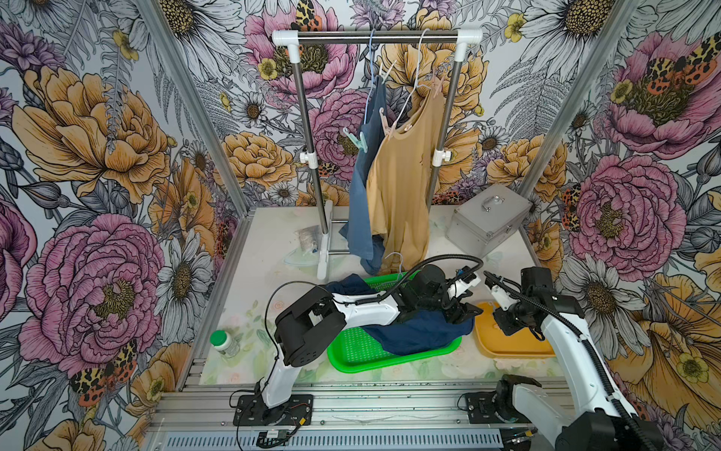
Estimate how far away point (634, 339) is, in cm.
72.5
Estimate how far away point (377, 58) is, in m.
0.836
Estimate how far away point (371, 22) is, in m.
0.770
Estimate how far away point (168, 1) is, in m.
0.728
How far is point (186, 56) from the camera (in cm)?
82.4
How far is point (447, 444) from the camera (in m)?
0.983
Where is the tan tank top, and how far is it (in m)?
(402, 159), 0.696 m
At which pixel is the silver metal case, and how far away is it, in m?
(479, 226), 0.971 m
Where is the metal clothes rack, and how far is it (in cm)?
(463, 39), 59.9 cm
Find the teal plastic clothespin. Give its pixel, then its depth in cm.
(360, 143), 63.2 cm
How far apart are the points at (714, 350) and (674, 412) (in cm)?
18.3
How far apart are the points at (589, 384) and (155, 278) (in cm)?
96.7
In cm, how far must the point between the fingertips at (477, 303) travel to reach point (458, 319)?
9.3
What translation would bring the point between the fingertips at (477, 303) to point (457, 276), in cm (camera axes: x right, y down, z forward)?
-8.1, -8.7, -9.2
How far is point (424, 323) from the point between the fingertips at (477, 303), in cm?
15.5
